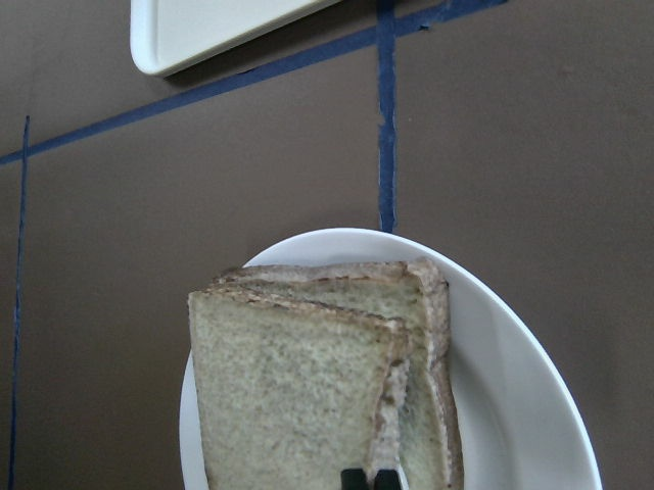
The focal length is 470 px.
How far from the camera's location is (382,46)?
0.786 feet

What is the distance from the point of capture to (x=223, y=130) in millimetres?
304

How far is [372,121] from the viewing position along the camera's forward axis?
9.46 inches

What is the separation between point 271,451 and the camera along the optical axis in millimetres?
183

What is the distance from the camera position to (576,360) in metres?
0.180

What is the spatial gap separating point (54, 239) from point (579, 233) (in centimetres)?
41.6

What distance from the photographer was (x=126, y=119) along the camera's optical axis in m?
0.368

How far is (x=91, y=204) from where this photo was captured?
0.389m

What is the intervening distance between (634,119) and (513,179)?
4.7 centimetres

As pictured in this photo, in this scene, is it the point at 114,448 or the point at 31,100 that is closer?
the point at 114,448

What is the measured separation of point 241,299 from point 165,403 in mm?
171

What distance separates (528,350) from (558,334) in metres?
0.029

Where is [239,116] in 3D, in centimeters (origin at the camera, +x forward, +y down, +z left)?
(29.6, -7.9, 5.6)

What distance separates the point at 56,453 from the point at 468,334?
384 millimetres

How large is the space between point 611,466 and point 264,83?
255mm

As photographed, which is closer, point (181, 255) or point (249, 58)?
point (249, 58)

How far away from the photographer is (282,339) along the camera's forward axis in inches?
7.01

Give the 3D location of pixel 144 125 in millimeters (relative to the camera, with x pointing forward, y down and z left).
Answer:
(353, -89, 137)

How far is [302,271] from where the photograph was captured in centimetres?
20.8

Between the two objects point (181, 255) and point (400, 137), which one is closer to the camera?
point (400, 137)

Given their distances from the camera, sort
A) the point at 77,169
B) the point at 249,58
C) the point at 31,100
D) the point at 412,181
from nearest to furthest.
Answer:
the point at 412,181
the point at 249,58
the point at 77,169
the point at 31,100

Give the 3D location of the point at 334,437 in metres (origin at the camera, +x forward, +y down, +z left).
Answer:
(0.166, 0.068, -0.002)

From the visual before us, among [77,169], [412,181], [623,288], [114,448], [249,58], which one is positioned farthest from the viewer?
[77,169]
